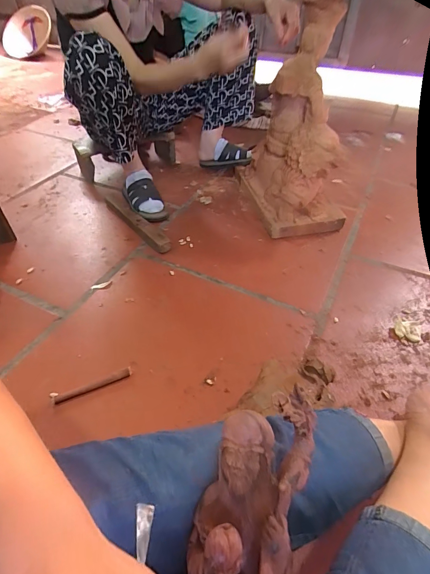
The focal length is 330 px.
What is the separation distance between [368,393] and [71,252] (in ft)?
2.60

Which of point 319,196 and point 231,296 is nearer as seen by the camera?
point 231,296

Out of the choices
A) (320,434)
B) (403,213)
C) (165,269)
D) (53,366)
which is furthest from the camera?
(403,213)

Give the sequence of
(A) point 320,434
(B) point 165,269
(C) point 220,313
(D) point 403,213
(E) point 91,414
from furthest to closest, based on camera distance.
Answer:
(D) point 403,213
(B) point 165,269
(C) point 220,313
(E) point 91,414
(A) point 320,434

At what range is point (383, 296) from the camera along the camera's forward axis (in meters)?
0.79

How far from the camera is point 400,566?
0.28 metres

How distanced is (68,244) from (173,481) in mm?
783

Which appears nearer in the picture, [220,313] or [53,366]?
[53,366]

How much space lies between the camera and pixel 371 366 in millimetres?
649

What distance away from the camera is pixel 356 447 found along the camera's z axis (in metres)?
0.41

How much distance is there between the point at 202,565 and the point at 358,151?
1.46 metres

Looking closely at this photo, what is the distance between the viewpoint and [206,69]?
815 mm

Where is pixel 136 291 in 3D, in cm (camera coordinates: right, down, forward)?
(-18.8, 1.2, 78.9)

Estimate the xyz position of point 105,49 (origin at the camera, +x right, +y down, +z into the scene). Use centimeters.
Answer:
(-23.6, -50.8, 73.3)

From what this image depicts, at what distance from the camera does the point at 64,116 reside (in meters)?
1.60

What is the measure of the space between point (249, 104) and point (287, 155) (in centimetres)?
33.3

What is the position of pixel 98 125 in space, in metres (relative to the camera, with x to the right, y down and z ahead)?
(-0.291, -0.403, 0.843)

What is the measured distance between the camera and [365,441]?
41.9 cm

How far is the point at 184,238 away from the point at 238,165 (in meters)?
0.42

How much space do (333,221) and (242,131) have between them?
29.34 inches

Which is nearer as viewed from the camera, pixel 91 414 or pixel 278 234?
pixel 91 414

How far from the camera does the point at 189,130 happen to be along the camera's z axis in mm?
1474

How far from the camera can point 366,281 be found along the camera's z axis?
83.4 centimetres
